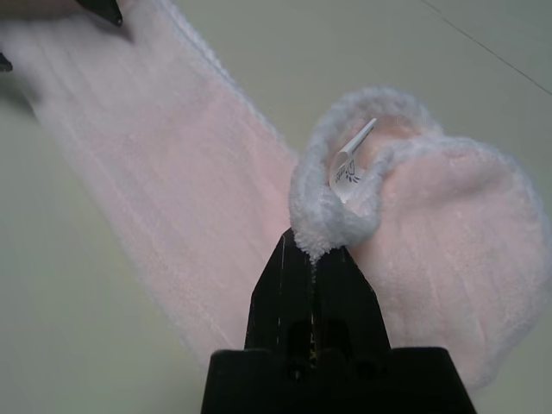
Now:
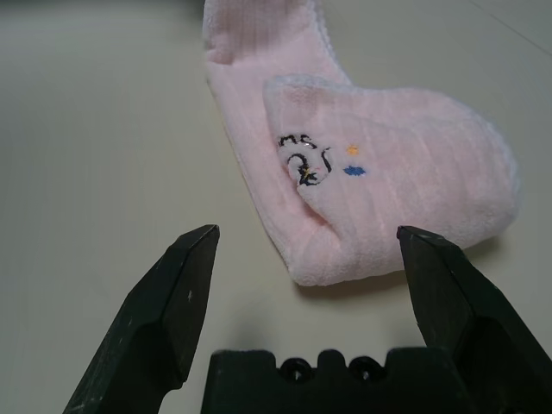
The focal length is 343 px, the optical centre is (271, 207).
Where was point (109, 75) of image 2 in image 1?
out of view
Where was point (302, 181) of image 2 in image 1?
moved
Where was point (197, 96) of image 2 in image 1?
[62, 228]
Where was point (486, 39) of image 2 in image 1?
[384, 19]
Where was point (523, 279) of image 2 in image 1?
[520, 366]
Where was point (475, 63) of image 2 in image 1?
[386, 59]
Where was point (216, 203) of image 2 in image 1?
out of view
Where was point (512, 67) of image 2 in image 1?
[420, 56]
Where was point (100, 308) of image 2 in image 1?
out of view
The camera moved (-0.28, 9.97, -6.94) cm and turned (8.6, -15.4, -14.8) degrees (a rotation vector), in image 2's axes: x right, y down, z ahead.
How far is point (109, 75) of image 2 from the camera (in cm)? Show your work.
In image 1: out of view, so can't triangulate
Depth by eye ~ 25.4 cm
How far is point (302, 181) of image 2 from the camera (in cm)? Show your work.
In image 1: it moved, so can't triangulate
Depth by eye ~ 18.8 cm
